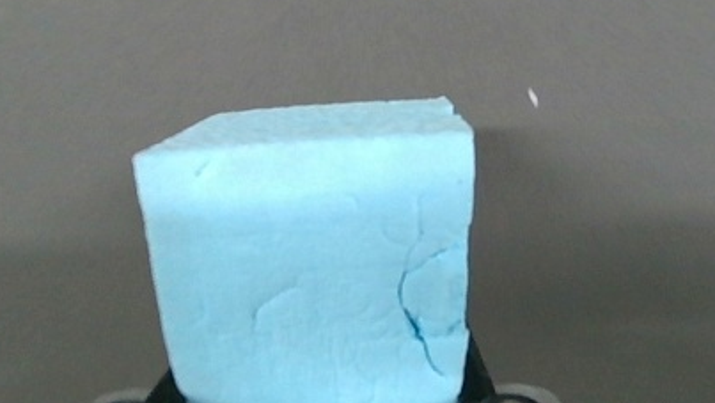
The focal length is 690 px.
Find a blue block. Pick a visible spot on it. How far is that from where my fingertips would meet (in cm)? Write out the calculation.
Where the fingertips would meet: at (336, 383), depth ≈ 16.4 cm
Blue block: at (309, 226), depth ≈ 11.8 cm
Ahead = object depth - fingertip depth = 11.8 - 16.4 = -4.6 cm
Right of the fingertips ≈ -0.2 cm
Down from the fingertips ≈ -4.5 cm
Straight-line distance = sqrt(ahead^2 + right^2 + down^2) = sqrt((-4.6)^2 + (-0.2)^2 + (-4.5)^2) = 6.4 cm
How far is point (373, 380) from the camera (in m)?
0.124
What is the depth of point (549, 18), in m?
0.206
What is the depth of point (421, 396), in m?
0.125
